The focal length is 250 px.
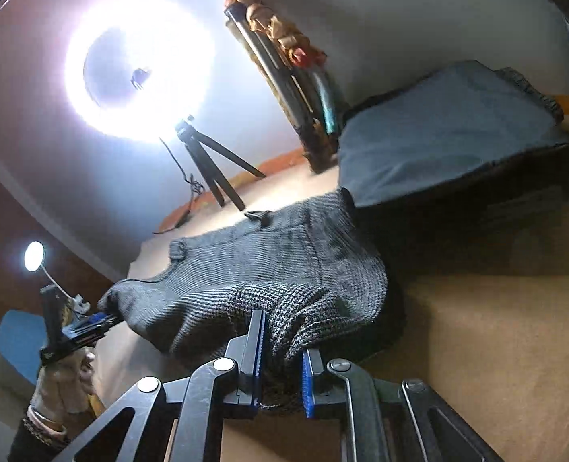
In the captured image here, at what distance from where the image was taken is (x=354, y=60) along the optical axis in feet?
1.045

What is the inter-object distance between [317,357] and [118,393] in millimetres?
397

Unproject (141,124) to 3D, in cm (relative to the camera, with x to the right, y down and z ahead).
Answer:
(-25.0, -19.6, 36.1)

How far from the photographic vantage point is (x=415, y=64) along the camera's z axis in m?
0.288

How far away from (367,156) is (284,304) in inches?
6.74

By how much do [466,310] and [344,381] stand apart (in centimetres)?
13.8

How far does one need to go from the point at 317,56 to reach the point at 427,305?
0.327m

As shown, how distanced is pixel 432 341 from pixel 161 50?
1.833 ft

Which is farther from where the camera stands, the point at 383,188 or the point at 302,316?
the point at 383,188

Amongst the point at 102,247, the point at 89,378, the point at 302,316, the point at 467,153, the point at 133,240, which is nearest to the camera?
the point at 302,316

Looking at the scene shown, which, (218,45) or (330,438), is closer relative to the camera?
(330,438)

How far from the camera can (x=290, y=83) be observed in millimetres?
312

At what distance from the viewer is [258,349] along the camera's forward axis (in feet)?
0.301

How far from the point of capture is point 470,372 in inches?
4.43

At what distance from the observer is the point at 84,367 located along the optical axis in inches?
9.20

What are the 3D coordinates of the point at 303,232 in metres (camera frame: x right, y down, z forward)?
(0.017, 0.001, 0.227)

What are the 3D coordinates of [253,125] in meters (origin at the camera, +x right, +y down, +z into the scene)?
(-0.057, -0.202, 0.443)

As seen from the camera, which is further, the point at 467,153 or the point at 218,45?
the point at 218,45

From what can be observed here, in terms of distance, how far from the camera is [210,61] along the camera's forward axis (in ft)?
1.153

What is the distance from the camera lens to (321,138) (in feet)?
1.164

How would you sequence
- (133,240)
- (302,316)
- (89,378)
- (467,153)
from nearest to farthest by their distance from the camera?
1. (302,316)
2. (467,153)
3. (89,378)
4. (133,240)

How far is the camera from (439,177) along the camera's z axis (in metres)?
0.139

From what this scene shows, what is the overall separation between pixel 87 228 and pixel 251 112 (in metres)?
1.106
